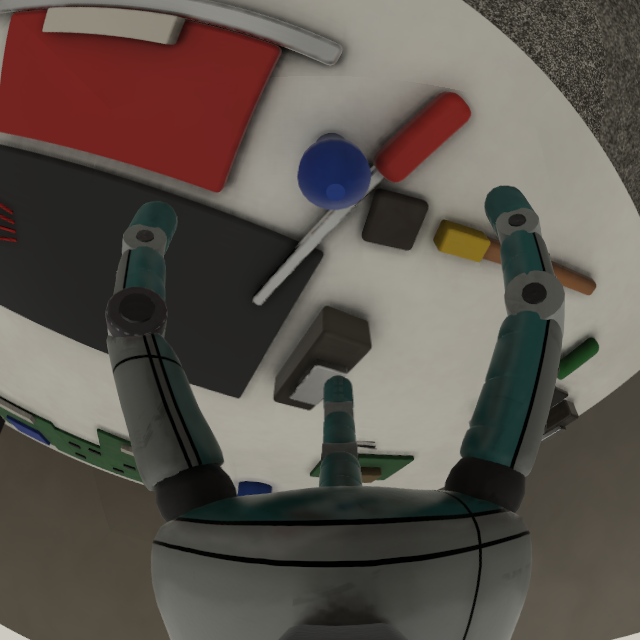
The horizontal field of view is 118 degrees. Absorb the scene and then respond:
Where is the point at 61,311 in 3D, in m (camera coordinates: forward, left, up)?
(0.340, 0.373, 0.012)

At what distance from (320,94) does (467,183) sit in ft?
0.483

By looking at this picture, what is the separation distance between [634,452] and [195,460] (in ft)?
6.162

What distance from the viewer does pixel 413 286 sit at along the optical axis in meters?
0.324

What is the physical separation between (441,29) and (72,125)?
30.9cm

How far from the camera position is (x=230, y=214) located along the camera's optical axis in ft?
0.859

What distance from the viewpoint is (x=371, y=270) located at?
1.018ft

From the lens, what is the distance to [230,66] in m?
0.160

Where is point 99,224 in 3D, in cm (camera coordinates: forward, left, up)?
(25.3, 22.6, 9.8)

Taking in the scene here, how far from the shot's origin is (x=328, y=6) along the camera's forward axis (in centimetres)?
14.0

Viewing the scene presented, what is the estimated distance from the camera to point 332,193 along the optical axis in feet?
0.505

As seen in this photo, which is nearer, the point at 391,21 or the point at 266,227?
the point at 391,21

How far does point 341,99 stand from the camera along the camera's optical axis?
19.4cm

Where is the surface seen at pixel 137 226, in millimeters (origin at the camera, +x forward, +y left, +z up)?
(79, 55, 28)

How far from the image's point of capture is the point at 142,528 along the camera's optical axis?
3.731 ft

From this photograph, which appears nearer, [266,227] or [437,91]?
[437,91]

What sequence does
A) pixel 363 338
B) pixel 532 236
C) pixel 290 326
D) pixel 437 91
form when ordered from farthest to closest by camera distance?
1. pixel 290 326
2. pixel 363 338
3. pixel 437 91
4. pixel 532 236

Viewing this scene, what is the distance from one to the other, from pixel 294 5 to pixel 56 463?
1.927 meters

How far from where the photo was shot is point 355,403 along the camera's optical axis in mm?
497

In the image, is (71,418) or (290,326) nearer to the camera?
(290,326)

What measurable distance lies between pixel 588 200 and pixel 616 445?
1.629m

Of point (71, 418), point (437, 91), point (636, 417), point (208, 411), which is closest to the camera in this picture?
point (437, 91)

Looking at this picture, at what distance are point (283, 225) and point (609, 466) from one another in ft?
6.107
